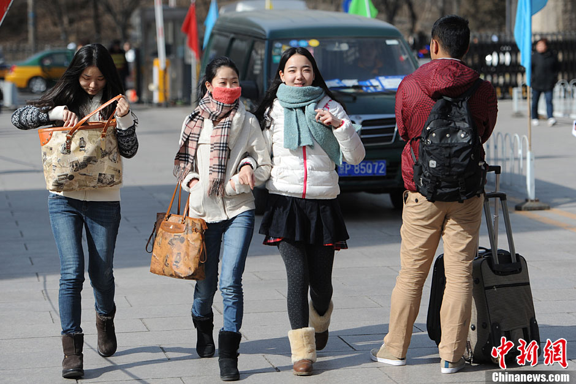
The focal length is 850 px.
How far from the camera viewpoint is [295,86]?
435cm

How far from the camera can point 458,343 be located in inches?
168

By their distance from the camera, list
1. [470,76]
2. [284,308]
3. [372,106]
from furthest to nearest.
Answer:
[372,106], [284,308], [470,76]

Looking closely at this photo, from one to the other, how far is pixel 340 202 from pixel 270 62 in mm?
2061

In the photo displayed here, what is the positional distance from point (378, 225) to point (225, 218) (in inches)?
180

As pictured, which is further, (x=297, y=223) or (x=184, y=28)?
(x=184, y=28)

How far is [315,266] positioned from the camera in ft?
14.6

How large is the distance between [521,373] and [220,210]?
1.72 meters

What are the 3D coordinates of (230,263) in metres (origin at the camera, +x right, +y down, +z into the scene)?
(-0.29, 0.36, 4.26)

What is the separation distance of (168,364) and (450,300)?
1.52 metres

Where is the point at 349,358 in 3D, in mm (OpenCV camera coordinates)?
(331, 896, 4570)

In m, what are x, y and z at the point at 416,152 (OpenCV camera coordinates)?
(0.64, -0.20, 4.24)

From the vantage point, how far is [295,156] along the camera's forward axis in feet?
14.3

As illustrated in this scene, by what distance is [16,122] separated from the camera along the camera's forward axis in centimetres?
438

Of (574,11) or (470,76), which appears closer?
(470,76)

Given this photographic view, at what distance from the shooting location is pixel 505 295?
436 centimetres

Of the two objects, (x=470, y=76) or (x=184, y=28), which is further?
(x=184, y=28)

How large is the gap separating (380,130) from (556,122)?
36.4ft

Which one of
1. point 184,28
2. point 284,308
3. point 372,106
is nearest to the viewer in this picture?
point 284,308

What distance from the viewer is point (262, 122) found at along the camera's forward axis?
4.49 metres

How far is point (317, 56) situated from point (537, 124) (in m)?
10.2

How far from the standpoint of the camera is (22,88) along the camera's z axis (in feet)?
105

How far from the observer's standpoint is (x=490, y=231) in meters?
4.28
